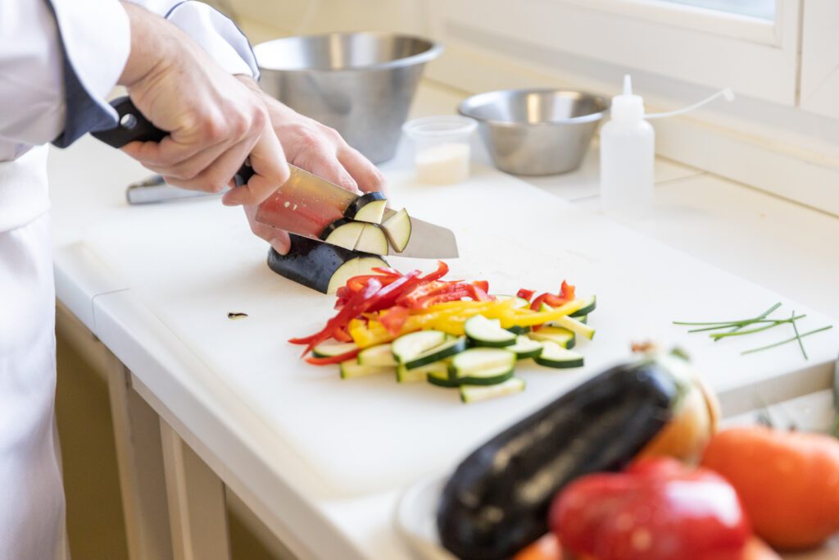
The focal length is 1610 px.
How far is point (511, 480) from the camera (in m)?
1.04
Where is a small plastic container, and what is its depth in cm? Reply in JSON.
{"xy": [442, 147], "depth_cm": 182.5}
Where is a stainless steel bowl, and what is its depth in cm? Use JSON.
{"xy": [350, 83], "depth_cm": 182.6}
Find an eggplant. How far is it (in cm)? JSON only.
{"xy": [321, 264], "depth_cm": 151.2}
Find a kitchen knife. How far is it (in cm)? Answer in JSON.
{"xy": [298, 179], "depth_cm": 149.5}
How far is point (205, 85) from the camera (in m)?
1.33
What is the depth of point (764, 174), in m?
1.73
